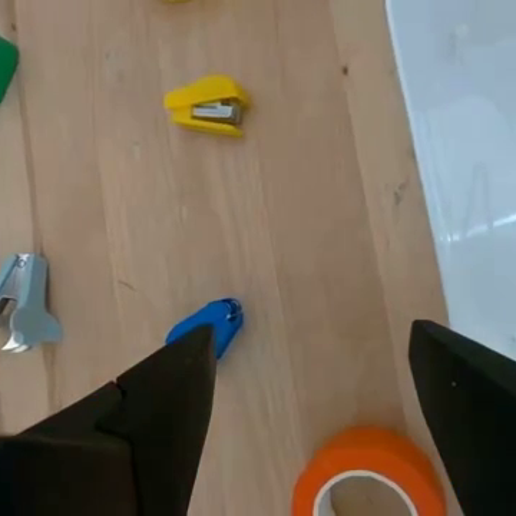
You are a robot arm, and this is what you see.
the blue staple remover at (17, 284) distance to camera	259 mm.
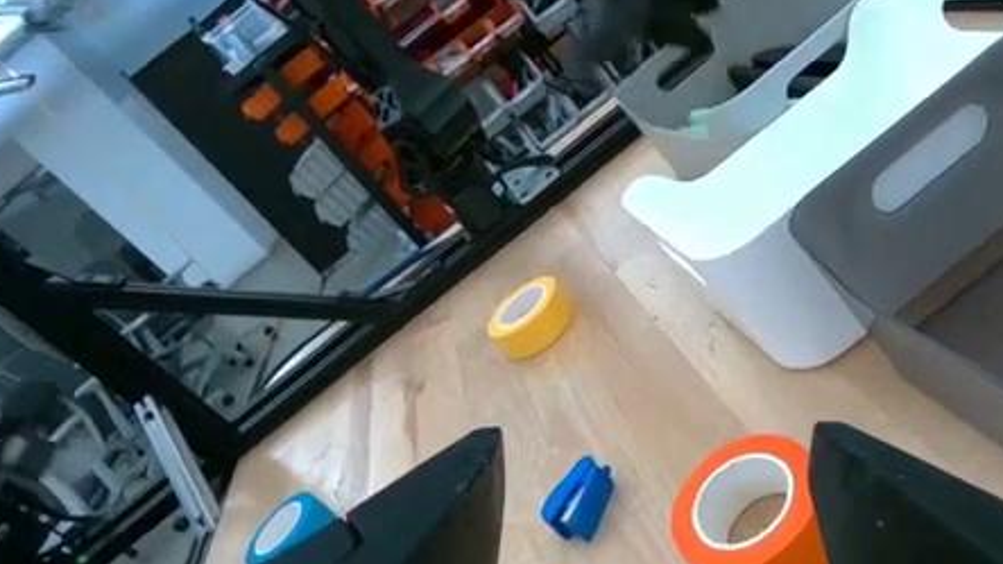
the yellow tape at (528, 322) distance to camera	510 mm.
